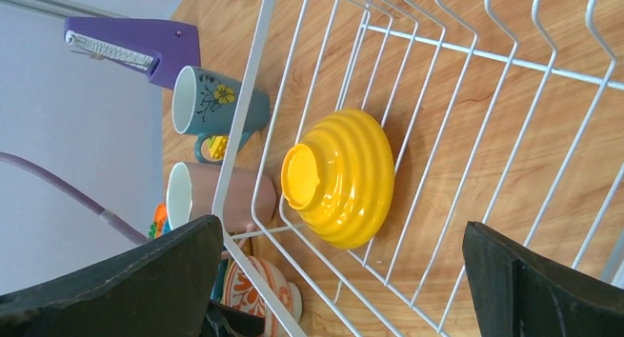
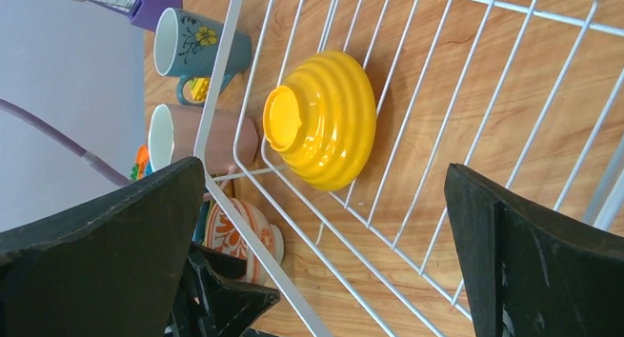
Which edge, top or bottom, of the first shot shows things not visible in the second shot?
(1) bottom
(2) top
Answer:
2
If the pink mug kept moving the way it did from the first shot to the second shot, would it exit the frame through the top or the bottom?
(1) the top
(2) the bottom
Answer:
1
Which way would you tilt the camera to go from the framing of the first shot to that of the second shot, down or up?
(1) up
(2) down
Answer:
2
